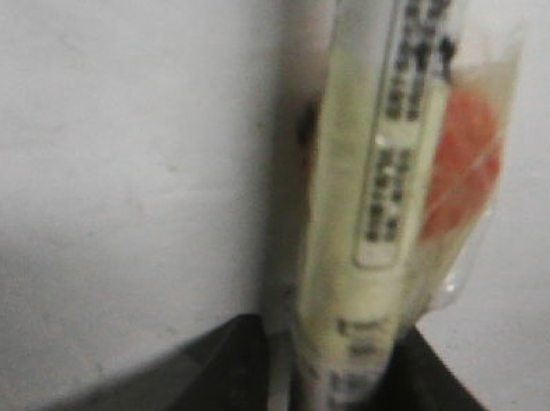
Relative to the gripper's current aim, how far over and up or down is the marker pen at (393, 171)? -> Right 1 cm; up 4 cm.
